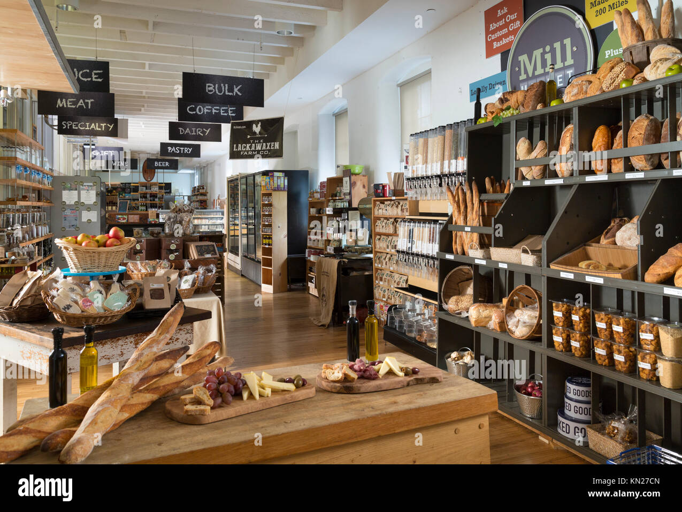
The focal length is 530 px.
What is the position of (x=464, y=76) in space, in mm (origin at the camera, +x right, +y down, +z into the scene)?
(1382, -2001, 5927)

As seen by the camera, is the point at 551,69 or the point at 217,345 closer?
the point at 217,345

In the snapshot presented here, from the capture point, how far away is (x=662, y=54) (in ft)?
9.69

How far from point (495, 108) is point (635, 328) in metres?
2.16

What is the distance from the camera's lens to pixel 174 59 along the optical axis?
31.0 ft

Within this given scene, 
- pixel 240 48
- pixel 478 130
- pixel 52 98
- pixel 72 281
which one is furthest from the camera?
pixel 240 48

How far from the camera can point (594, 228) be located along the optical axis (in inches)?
144

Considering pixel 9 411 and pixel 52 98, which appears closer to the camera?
pixel 9 411

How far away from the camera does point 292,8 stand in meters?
7.45

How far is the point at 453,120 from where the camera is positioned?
242 inches

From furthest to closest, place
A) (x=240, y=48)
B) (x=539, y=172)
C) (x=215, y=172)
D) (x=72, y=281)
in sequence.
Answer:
(x=215, y=172), (x=240, y=48), (x=539, y=172), (x=72, y=281)

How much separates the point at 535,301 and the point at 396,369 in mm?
2381

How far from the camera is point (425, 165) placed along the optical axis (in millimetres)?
5839

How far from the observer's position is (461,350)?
497cm

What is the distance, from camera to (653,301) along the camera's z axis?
3365mm

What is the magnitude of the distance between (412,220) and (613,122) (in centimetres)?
315

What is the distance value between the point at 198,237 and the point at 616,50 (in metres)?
6.29

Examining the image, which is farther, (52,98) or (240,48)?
(240,48)

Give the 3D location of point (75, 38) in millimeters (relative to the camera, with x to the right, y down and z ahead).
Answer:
(-4244, -3478, 8454)

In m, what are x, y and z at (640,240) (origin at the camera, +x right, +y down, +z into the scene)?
(1.63, -0.08, 2.89)

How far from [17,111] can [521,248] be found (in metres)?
9.11

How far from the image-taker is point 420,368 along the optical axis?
238 cm

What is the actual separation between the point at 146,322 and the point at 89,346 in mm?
1112
